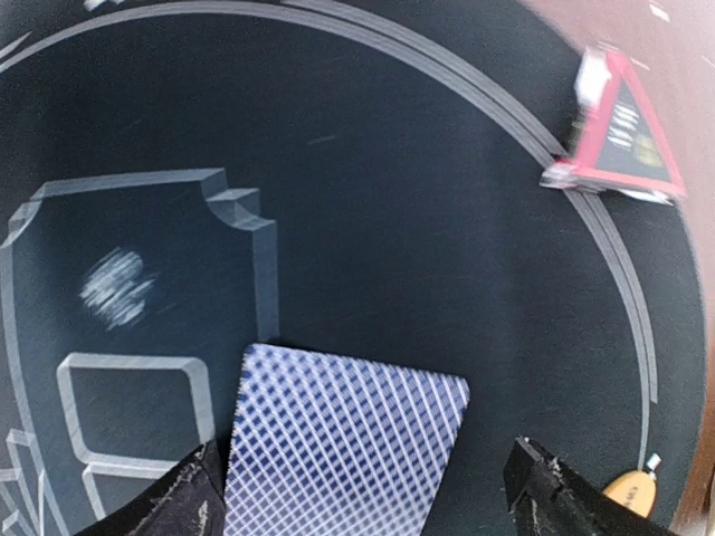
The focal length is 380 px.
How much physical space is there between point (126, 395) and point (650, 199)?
19.2cm

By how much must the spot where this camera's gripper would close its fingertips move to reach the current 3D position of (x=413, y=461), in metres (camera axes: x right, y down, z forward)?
(0.013, 0.002, 0.007)

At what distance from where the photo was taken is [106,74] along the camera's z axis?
0.280 ft

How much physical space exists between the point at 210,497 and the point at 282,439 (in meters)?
0.026

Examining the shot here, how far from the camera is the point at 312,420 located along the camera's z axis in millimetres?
94

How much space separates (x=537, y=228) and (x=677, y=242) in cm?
8.0

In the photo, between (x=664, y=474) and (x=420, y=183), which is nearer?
(x=420, y=183)

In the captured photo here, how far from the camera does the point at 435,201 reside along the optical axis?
10.2 centimetres

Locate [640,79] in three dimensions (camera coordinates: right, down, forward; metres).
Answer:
(0.121, -0.081, 0.121)

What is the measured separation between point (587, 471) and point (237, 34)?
195 mm

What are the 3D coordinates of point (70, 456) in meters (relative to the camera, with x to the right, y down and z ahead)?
(-0.092, 0.061, 0.084)

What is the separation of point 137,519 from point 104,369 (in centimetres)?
4.9

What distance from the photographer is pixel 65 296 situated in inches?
3.34

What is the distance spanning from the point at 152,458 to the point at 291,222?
81 millimetres

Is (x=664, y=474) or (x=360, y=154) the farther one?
(x=664, y=474)

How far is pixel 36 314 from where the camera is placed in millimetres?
83

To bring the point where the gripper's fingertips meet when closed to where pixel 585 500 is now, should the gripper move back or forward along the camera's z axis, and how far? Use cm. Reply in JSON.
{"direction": "back", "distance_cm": 3.5}

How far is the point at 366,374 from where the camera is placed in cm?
9.7

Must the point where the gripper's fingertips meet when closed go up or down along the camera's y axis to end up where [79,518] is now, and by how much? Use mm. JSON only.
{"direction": "down", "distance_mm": 33}

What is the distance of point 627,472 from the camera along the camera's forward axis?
12.0 centimetres

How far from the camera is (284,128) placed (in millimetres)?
95

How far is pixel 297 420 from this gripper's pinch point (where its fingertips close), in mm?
23

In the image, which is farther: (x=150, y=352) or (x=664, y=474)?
(x=664, y=474)

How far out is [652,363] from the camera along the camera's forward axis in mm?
120

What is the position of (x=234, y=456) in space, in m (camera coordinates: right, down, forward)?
(-0.035, 0.052, 0.090)
